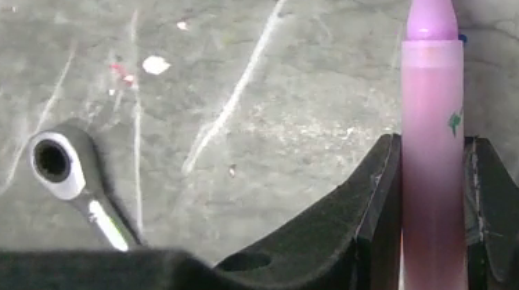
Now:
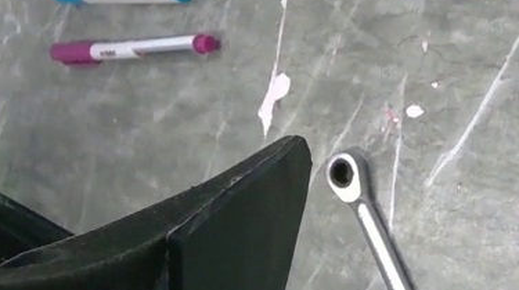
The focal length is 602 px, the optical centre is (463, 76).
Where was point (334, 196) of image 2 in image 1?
[47, 193]
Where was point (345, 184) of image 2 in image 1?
[60, 176]
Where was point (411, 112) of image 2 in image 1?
[151, 66]
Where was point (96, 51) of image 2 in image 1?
out of view
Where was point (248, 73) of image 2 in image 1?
out of view
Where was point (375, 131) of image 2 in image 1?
[100, 96]
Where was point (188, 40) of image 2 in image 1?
out of view
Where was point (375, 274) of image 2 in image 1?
out of view
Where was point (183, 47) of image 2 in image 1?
out of view
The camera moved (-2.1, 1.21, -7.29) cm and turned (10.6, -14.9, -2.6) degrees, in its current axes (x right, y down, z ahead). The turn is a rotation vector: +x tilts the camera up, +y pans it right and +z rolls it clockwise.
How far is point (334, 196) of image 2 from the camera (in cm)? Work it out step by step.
Same point in image 1: (47, 193)
Lens distortion: small
Corrected for the turn = (47, 193) rotated by (-10.6, 14.9, 2.6) degrees = (227, 276)
Parallax in x = 227 − 334 = -107 px
Pixels from centre = 227 − 463 = -236 px
Depth = (focal length × move right − pixels from centre × move ahead) / parallax = (602 × (-2.1) − (-236) × (-7.29)) / (-107) = (-1264.2 − 1720.44) / (-107) = -2984.64 / (-107) = 27.9 cm
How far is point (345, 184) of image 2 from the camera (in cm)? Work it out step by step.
Same point in image 1: (60, 176)
Lens distortion: small
Corrected for the turn = (60, 176) rotated by (-10.6, 14.9, 2.6) degrees = (239, 261)
Parallax in x = 239 − 345 = -106 px
Pixels from centre = 239 − 463 = -224 px
Depth = (focal length × move right − pixels from centre × move ahead) / parallax = (602 × (-2.1) − (-224) × (-7.29)) / (-106) = (-1264.2 − 1632.96) / (-106) = -2897.16 / (-106) = 27.3 cm
